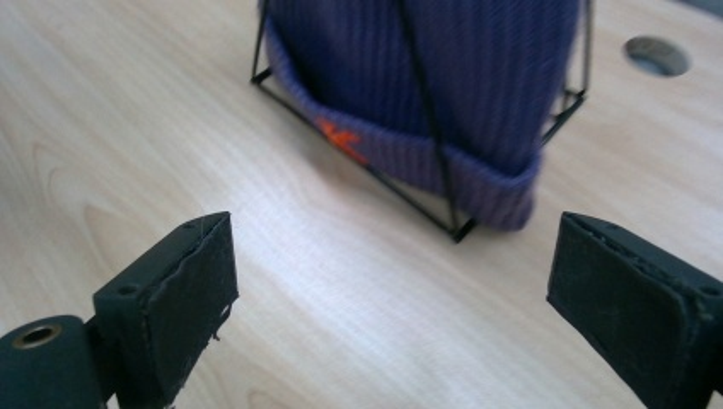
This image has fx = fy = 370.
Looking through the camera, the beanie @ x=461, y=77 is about 15.1 centimetres away.
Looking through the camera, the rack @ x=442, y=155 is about 17.6 centimetres away.
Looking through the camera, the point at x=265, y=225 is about 22.0 centimetres away.
